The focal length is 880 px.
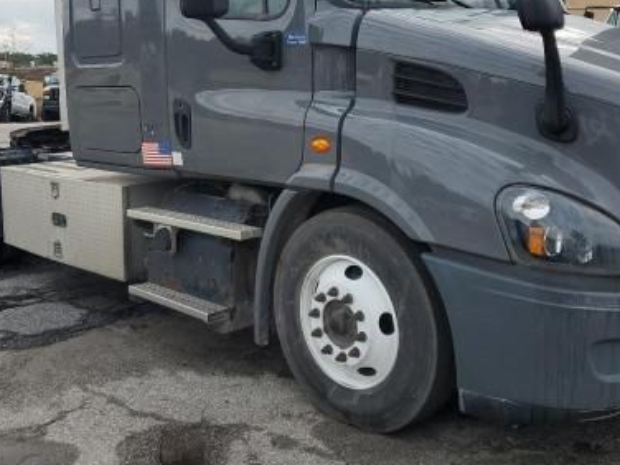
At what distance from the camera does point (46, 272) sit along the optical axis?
24.7 feet

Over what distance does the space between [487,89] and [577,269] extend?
815mm

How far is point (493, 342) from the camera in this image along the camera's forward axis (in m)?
3.47

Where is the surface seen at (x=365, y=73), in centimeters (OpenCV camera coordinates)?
(25, -72, 394)

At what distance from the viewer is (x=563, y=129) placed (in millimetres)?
3400

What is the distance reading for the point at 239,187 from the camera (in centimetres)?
481

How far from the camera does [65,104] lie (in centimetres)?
615

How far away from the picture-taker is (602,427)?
4.17 metres

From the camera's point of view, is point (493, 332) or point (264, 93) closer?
point (493, 332)

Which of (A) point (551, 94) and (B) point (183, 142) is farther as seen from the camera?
(B) point (183, 142)

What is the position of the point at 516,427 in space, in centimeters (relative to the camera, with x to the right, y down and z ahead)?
(96, 91, 417)

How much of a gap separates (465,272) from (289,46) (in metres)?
1.46

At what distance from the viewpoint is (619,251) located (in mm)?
3302

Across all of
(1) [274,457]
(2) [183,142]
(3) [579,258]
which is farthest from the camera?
(2) [183,142]

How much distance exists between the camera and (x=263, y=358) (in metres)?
5.20

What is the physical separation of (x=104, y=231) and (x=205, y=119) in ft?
4.27

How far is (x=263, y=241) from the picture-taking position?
170 inches

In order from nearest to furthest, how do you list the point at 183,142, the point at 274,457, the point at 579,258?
the point at 579,258
the point at 274,457
the point at 183,142

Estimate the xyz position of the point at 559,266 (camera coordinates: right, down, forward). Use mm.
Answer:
(937, 126, 3316)

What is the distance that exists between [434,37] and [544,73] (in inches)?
21.7

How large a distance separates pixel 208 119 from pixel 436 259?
169 centimetres

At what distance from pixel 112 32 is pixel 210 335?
1990 mm

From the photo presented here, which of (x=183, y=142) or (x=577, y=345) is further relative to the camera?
(x=183, y=142)
